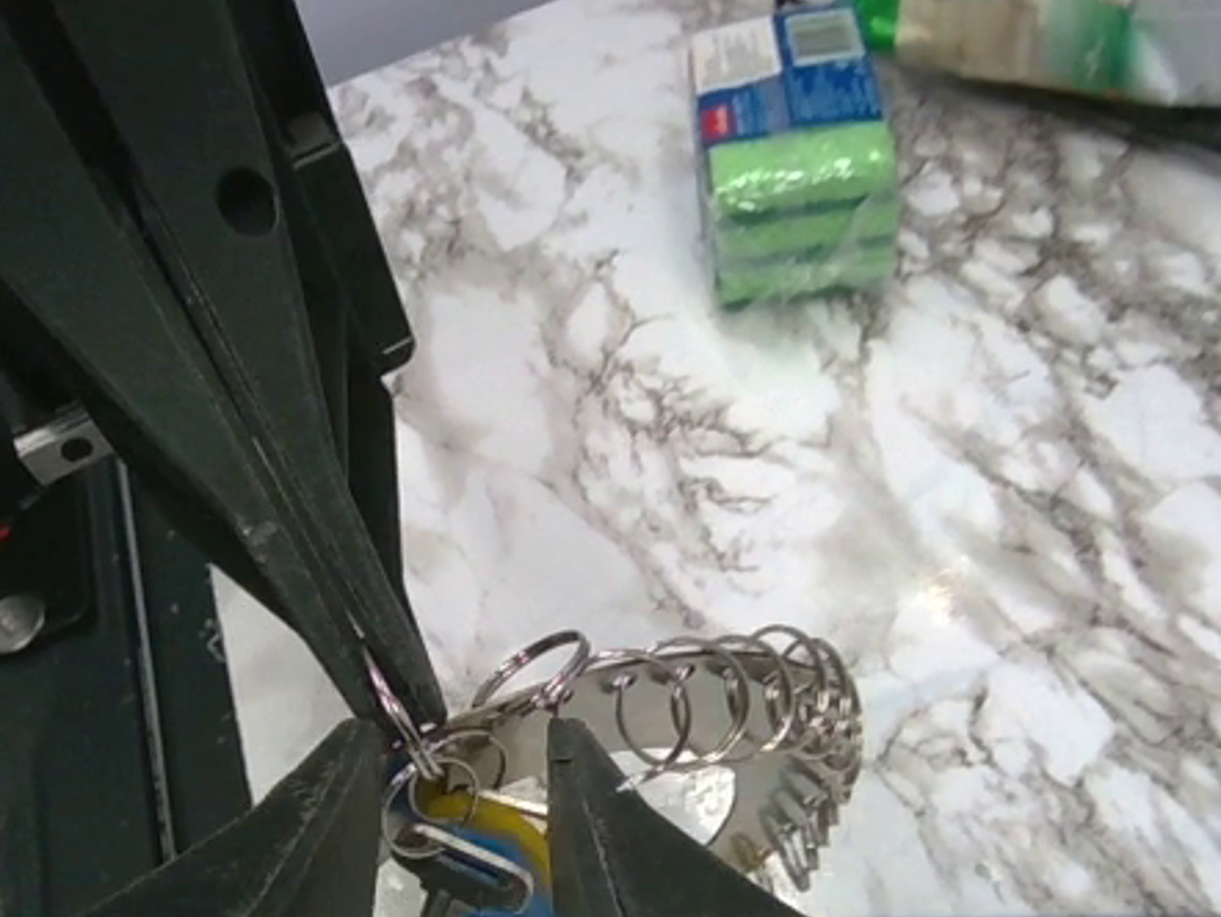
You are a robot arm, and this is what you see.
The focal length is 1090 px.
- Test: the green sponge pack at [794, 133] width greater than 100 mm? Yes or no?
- No.
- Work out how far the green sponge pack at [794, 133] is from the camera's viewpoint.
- Approx. 0.43 m.
